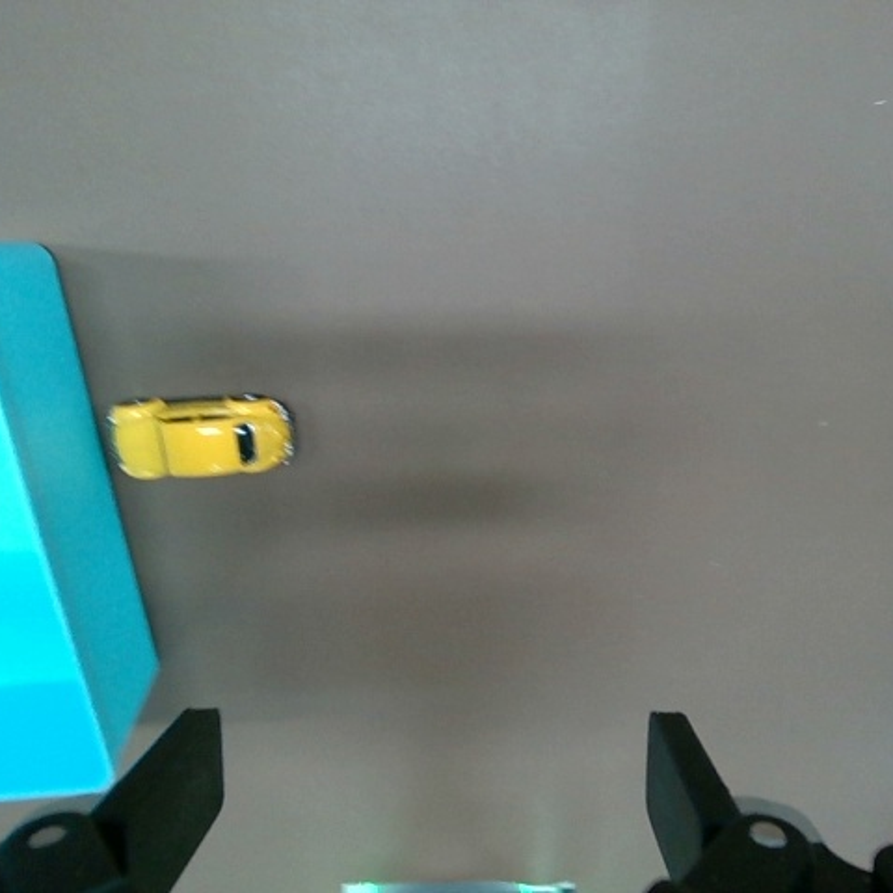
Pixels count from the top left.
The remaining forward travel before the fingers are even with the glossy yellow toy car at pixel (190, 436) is 10.6 in.
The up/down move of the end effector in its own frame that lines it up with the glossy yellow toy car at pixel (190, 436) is 2.0 in up.
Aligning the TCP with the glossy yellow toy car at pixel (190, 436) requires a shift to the left.
